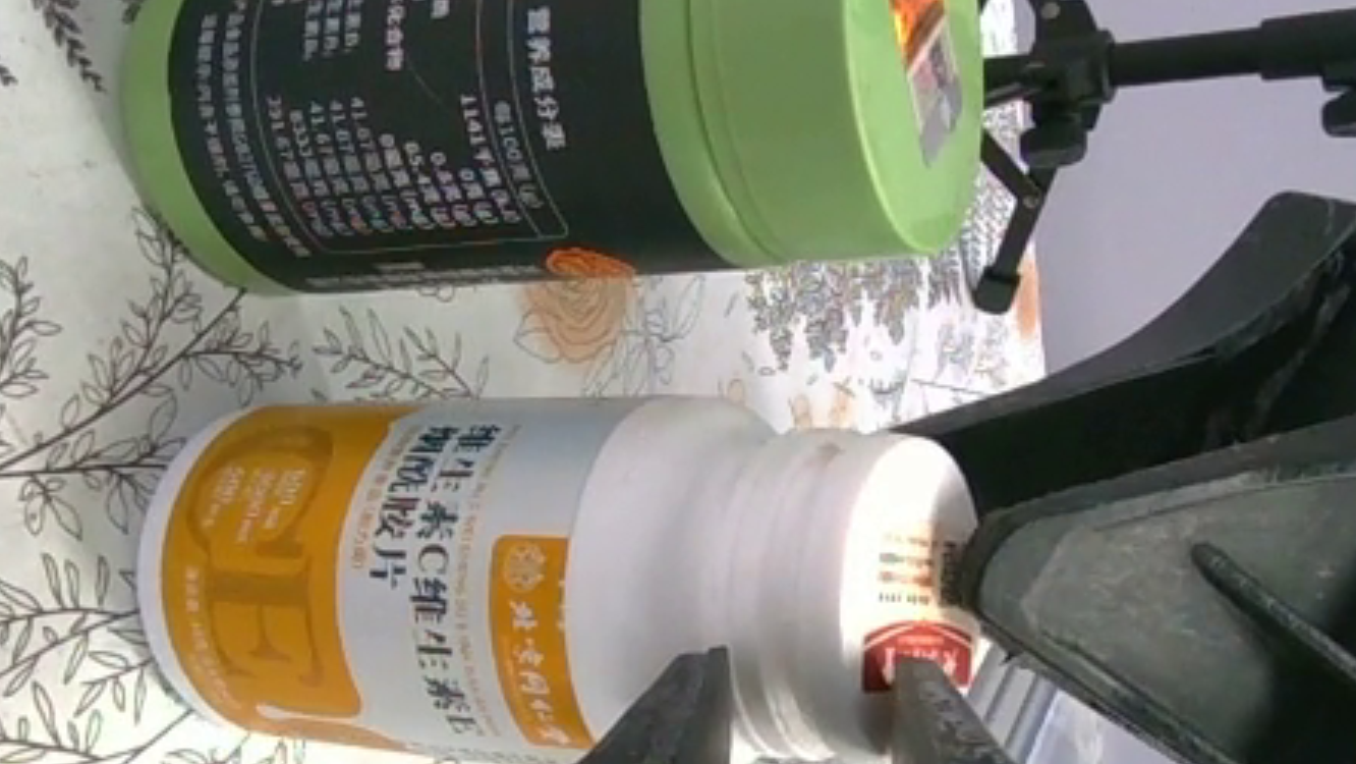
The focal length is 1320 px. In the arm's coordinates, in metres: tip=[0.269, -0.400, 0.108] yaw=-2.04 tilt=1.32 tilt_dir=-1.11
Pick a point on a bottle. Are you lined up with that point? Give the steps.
Bottle: at (432, 573)
Spot straight below the gripper: (802, 683)
Gap right in the picture: about -0.008 m
Gap up in the picture: about 0.012 m
Picture right, in the arm's axes = (cos(yaw), sin(yaw)) = (cos(-2.04), sin(-2.04)) = (-0.452, -0.892)
Picture up, in the arm's axes = (-sin(yaw), cos(yaw)) = (0.892, -0.452)
Move = gap right * picture right + gap up * picture up = -0.008 * (-0.452, -0.892) + 0.012 * (0.892, -0.452) = (0.014, 0.002) m
Target = tip + move = (0.269, -0.400) + (0.014, 0.002) = (0.283, -0.398) m
Distance to move = sqrt(0.014^2 + 0.002^2) = 0.014 m
Lined up (within 0.02 m)? 0.014 < 0.02, so yes
